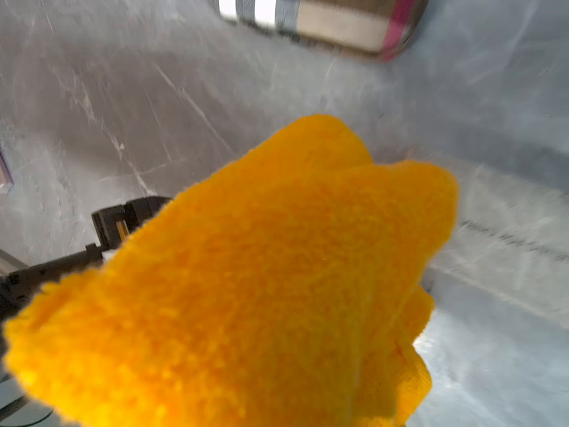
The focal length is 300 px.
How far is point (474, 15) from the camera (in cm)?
19.1
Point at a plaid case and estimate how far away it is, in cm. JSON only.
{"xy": [354, 11], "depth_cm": 18.7}
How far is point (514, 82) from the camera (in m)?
0.188
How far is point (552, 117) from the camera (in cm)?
18.3
